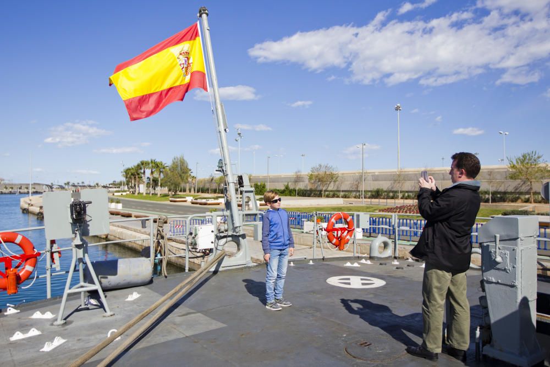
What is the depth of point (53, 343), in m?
4.855
